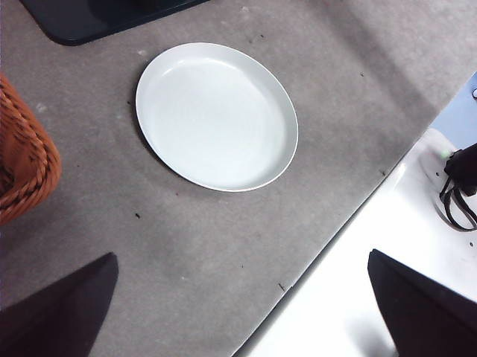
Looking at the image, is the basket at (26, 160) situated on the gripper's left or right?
Left, judging by the image.

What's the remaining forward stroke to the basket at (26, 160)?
Close to 5.4 inches.

